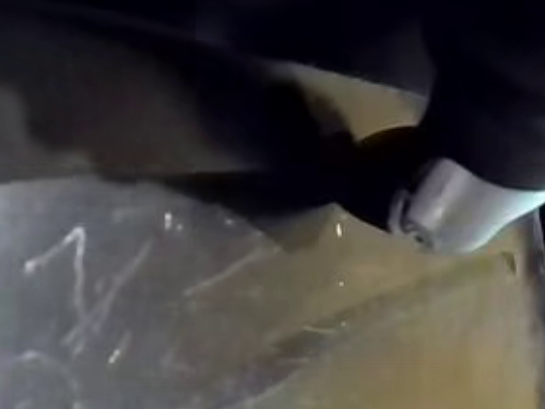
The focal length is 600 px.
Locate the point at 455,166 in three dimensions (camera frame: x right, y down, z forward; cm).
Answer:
(2.9, -0.6, 10.2)

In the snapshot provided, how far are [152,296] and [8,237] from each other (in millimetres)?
28

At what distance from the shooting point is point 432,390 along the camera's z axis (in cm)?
16.2

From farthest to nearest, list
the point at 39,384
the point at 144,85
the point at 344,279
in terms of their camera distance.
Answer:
the point at 344,279 → the point at 144,85 → the point at 39,384

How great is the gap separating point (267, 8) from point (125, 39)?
26mm

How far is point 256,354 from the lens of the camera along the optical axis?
114mm

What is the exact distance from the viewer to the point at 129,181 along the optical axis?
101 mm

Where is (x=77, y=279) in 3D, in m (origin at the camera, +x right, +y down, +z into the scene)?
(-0.031, 0.012, 0.090)

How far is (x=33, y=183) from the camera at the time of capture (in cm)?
8.6

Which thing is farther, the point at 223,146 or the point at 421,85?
the point at 421,85

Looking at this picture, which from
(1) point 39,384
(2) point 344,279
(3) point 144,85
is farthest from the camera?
(2) point 344,279

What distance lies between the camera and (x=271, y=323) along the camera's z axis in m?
0.12

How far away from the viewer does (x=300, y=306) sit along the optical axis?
0.404 feet

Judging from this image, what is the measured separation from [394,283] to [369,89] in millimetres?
46

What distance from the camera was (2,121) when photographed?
7.8 centimetres

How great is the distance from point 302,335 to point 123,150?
0.05 metres

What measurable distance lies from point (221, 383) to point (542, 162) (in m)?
0.06

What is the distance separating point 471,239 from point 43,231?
76 millimetres

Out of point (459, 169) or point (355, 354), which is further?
point (355, 354)

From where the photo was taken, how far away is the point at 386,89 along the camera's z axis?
0.464ft

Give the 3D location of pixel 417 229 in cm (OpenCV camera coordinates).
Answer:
(2.7, 0.5, 11.8)

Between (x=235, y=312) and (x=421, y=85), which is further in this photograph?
(x=421, y=85)

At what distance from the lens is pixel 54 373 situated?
8.1cm
